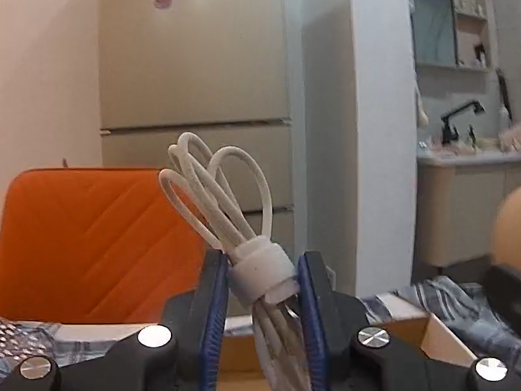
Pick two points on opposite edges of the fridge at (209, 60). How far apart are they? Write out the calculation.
True size ≈ 50.6 cm
Edge pixels: (99, 65), (285, 58)
Size in pixels = √((285 - 99)² + (65 - 58)²) = 186 px
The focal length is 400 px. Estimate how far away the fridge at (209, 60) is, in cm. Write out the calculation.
Distance = focal length · true size / size in pixels = 400 · 50.6 / 186 = 108.8 cm
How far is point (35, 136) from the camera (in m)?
1.368
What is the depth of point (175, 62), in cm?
100.3
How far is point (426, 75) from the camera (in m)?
1.778
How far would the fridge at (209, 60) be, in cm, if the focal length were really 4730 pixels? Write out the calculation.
Distance = focal length · true size / size in pixels = 4730 · 50.6 / 186 = 1286.8 cm
